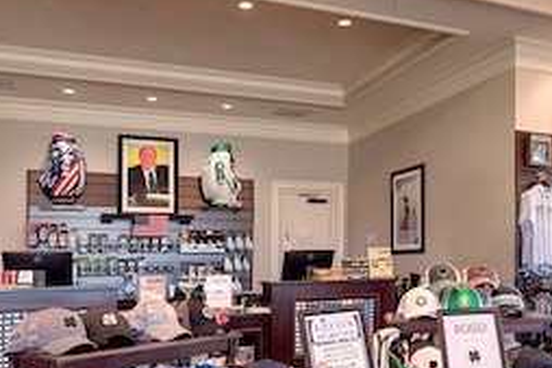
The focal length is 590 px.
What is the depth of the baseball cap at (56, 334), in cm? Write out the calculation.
Opposite edges: (6, 344), (96, 344)
True size ≈ 33.6 cm
Apparent size = 96 − 6 = 90 px
Distance from the camera = focal length × true size / apparent size = 590 × 33.6 / 90 = 220.3 cm
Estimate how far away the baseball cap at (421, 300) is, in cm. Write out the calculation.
Opposite edges: (397, 306), (440, 306)
True size ≈ 21.5 cm
Apparent size = 440 − 397 = 43 px
Distance from the camera = focal length × true size / apparent size = 590 × 21.5 / 43 = 295.0 cm
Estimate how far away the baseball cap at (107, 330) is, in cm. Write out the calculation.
Opposite edges: (84, 328), (131, 328)
True size ≈ 17.7 cm
Apparent size = 131 − 84 = 47 px
Distance from the camera = focal length × true size / apparent size = 590 × 17.7 / 47 = 222.2 cm
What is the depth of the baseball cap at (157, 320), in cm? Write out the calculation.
Opposite edges: (124, 313), (190, 333)
True size ≈ 28.7 cm
Apparent size = √((190 − 124)² + (333 − 313)²) = 69 px
Distance from the camera = focal length × true size / apparent size = 590 × 28.7 / 69 = 245.4 cm
